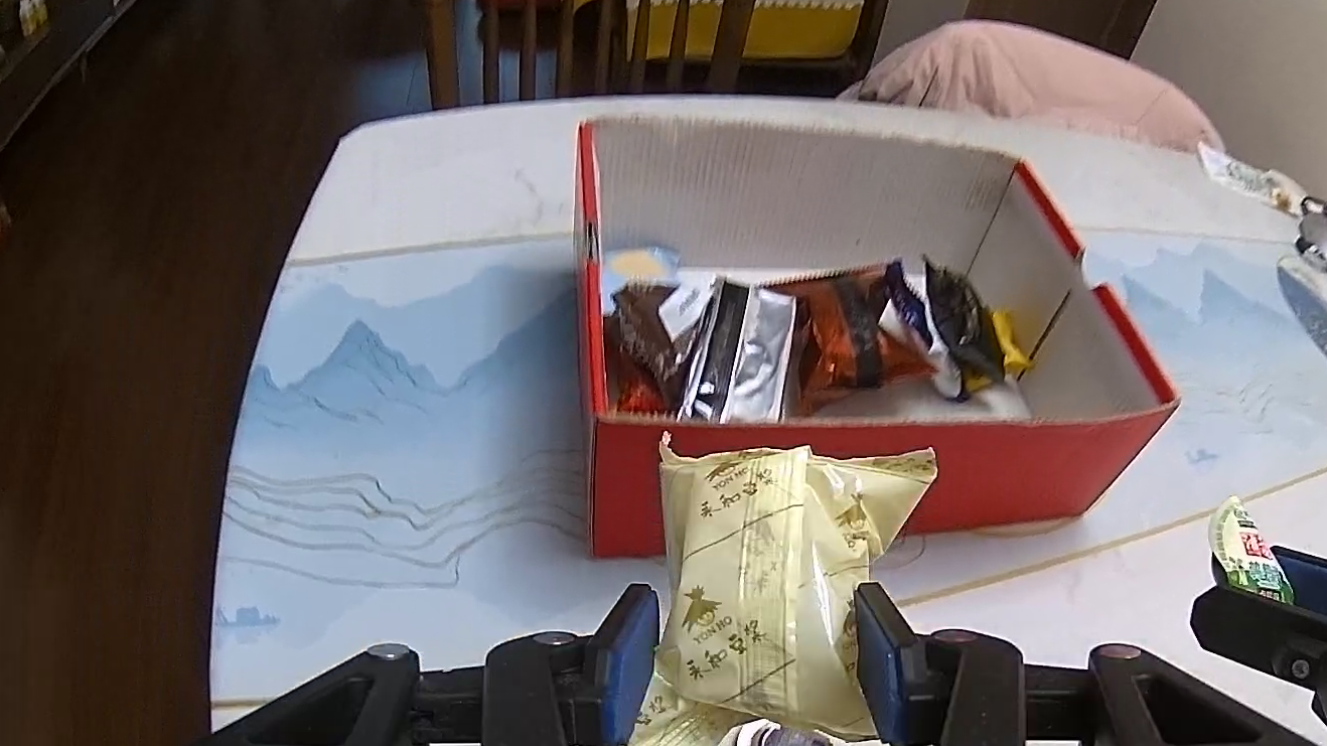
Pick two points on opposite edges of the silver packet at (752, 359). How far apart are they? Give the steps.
Actual span ~ 4.8 cm
Edges: (696, 347), (790, 368)
Span in the image = sqrt((790 - 696)**2 + (368 - 347)**2) = 96 px
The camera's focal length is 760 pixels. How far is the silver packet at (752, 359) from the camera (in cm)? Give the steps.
Distance = focal length * actual span / span in the image = 760 * 4.8 / 96 = 38.0 cm
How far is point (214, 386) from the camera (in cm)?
118.5
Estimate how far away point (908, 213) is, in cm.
47.3
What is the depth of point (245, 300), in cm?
132.5
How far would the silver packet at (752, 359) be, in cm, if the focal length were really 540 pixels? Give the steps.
Distance = focal length * actual span / span in the image = 540 * 4.8 / 96 = 27.0 cm
